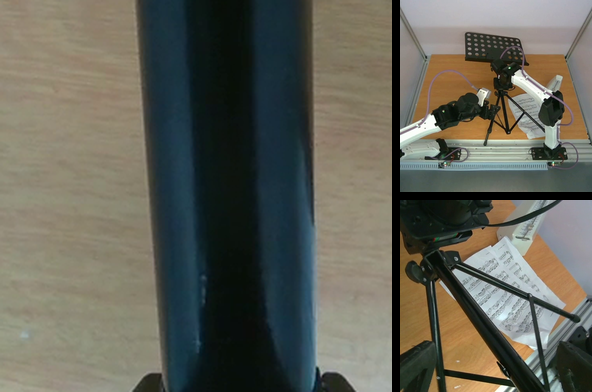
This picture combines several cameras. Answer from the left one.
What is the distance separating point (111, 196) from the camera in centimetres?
25.1

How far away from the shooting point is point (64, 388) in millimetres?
271

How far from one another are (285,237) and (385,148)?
166 millimetres

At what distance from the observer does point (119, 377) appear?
0.265 meters

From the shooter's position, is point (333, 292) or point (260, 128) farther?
point (333, 292)

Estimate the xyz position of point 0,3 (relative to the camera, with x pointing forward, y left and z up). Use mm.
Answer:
(247, 77, 76)

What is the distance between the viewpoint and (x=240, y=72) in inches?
2.69

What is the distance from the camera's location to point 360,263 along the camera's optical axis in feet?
0.772

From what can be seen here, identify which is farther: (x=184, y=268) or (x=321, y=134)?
(x=321, y=134)

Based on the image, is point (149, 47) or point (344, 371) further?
point (344, 371)

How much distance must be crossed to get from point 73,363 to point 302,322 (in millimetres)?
210

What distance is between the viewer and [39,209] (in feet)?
0.849

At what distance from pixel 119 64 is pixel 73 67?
0.019m

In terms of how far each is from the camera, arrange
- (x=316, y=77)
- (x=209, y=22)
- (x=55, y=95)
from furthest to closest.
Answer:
1. (x=55, y=95)
2. (x=316, y=77)
3. (x=209, y=22)

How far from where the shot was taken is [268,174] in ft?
0.232

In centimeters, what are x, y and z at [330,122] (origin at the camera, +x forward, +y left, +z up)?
(22.9, -5.1, 2.8)

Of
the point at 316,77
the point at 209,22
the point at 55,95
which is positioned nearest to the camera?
the point at 209,22

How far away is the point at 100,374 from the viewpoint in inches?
10.49

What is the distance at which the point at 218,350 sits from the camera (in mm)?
75

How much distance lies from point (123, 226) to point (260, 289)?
0.601 ft

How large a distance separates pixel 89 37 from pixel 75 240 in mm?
82

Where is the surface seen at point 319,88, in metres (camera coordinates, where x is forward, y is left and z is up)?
(0.227, -0.047, 0.041)

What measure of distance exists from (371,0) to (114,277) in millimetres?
149
